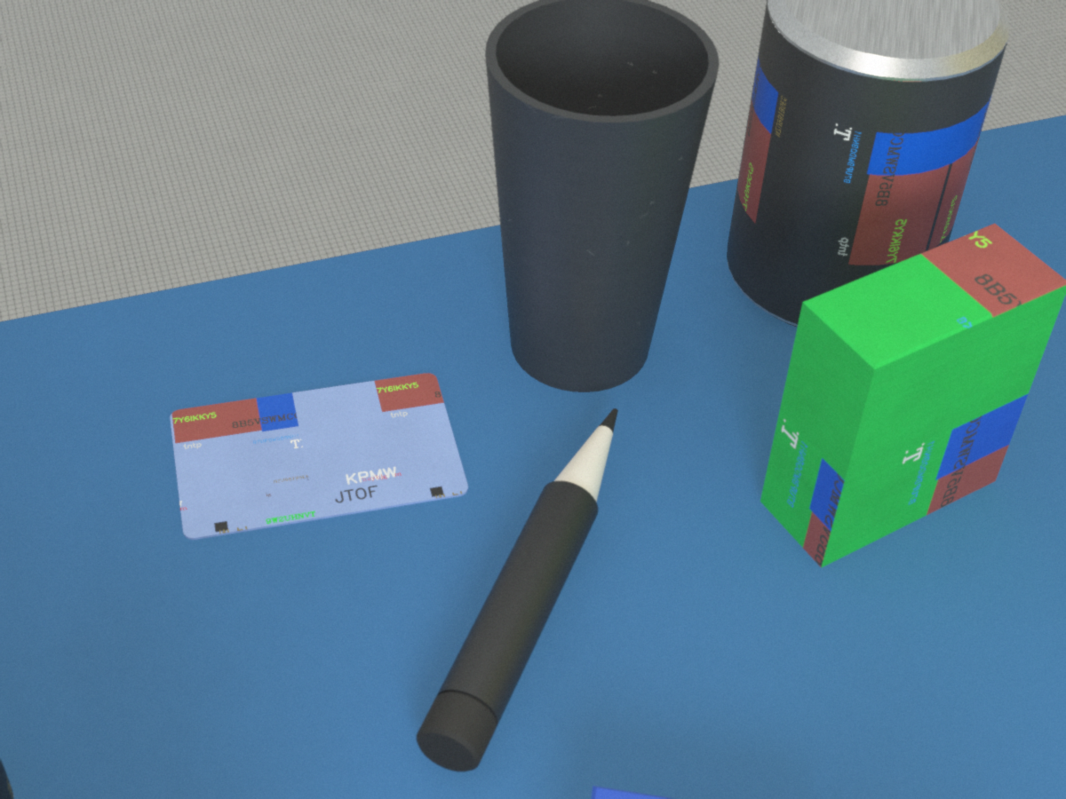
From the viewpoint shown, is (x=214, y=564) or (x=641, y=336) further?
(x=641, y=336)

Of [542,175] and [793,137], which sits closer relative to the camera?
[542,175]

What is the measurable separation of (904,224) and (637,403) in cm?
10.2

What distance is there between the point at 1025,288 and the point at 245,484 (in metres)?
0.234

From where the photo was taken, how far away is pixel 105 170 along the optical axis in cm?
185.8

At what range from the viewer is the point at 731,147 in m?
1.934

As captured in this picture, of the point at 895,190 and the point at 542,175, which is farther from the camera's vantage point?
the point at 895,190

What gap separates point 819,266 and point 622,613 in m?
0.139

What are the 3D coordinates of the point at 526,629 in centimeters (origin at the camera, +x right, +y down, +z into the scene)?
(-0.2, 6.2, 41.3)

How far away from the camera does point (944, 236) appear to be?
50.5cm

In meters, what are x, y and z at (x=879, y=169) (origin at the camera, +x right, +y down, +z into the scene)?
(0.106, -0.071, 0.468)

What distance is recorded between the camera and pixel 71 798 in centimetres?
39.0

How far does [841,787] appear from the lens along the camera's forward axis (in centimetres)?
40.0

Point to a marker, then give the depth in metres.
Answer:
(515, 612), 0.414 metres

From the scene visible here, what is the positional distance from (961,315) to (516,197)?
131 millimetres

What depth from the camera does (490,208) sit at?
72.12 inches

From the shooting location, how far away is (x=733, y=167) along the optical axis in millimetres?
1906

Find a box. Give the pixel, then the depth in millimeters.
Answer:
(907, 390), 409 millimeters

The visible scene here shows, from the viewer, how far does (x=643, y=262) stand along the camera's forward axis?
459mm
